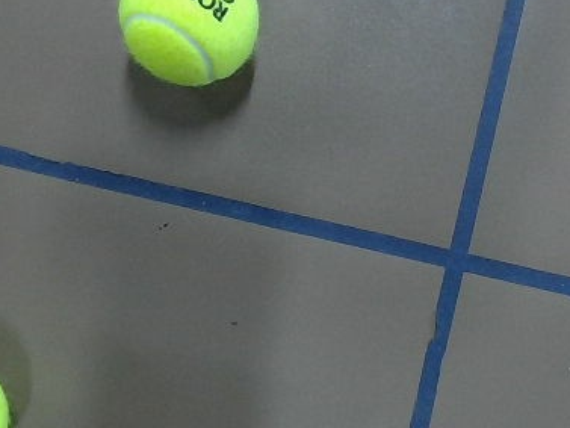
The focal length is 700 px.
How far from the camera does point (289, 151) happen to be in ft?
1.253

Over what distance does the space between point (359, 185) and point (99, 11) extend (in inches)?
6.77

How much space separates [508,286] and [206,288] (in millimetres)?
164

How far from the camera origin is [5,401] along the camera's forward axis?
357mm

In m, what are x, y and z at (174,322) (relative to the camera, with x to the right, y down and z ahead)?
(-0.059, 0.059, 0.382)

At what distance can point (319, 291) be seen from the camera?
378 mm

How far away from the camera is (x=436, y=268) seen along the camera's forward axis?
14.75 inches

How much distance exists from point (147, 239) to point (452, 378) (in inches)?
7.12

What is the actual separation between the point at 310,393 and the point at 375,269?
75 millimetres

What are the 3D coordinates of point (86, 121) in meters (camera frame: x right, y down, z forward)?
(-0.107, -0.050, 0.389)

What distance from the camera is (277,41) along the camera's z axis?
0.385 metres

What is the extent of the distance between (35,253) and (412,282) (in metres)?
0.204

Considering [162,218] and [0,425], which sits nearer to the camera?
[0,425]

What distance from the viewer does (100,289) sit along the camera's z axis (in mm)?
385

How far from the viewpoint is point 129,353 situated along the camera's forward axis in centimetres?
38.2

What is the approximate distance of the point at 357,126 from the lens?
38.0 centimetres

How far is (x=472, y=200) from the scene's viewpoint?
37.5 cm

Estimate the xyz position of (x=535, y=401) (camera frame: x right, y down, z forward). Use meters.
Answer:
(0.135, 0.101, 0.368)

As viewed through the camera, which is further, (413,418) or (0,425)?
(413,418)

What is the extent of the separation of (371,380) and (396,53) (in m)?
0.178
